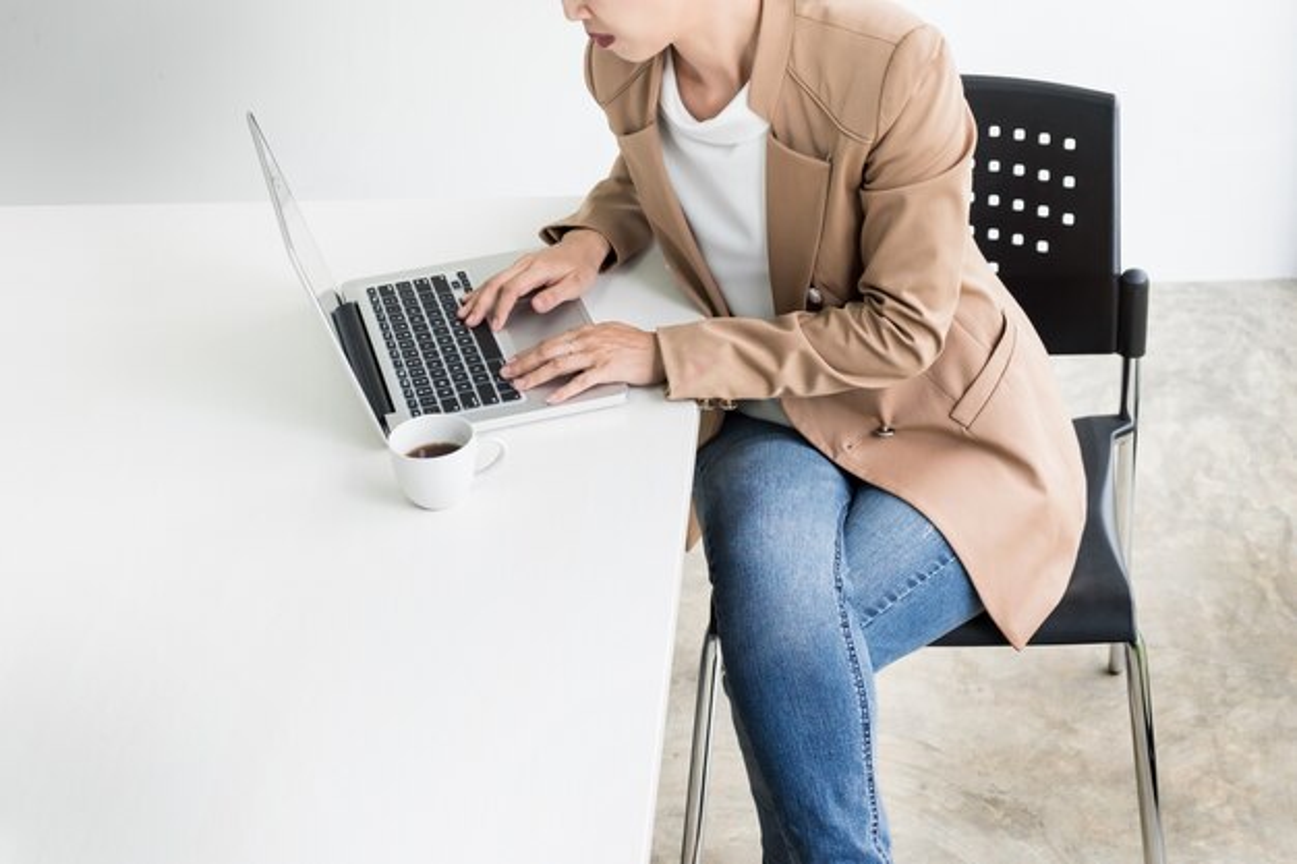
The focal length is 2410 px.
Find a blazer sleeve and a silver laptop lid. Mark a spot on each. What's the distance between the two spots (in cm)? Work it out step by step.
Blazer sleeve: pixel (889, 260), depth ≈ 200.9 cm
Silver laptop lid: pixel (307, 257), depth ≈ 209.2 cm
Difference across the image ≈ 49.6 cm
Depth difference = 209.2 - 200.9 = 8.3 cm
Total distance = √(difference across the image² + depth difference²) = √(49.6² + 8.3²) = 50.3 cm
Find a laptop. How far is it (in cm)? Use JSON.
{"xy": [423, 332], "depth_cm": 210.9}
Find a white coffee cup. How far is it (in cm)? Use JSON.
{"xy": [440, 467], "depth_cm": 185.9}
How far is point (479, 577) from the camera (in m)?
1.809
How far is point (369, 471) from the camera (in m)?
1.943
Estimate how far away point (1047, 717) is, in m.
2.510
